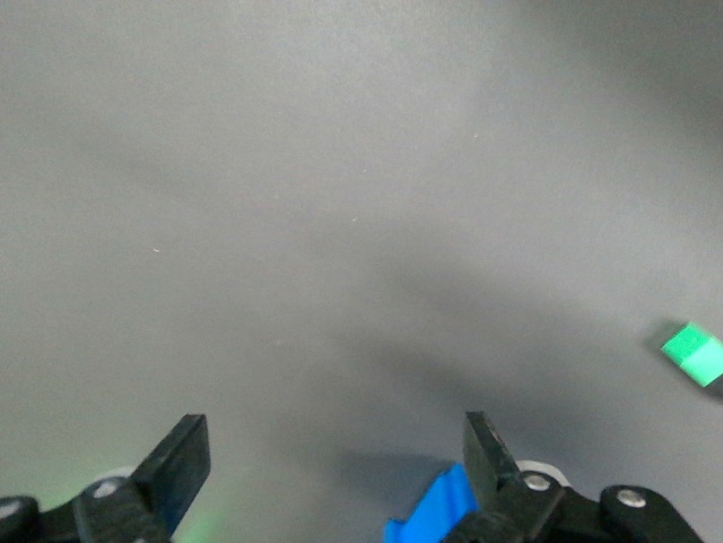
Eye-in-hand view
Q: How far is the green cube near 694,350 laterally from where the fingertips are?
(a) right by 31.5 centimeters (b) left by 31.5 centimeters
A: a
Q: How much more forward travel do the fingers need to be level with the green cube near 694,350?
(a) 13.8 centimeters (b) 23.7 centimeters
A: b
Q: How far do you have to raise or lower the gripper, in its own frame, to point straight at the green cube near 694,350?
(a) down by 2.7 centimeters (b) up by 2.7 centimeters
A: a
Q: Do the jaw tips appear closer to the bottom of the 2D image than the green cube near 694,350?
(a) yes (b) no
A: a
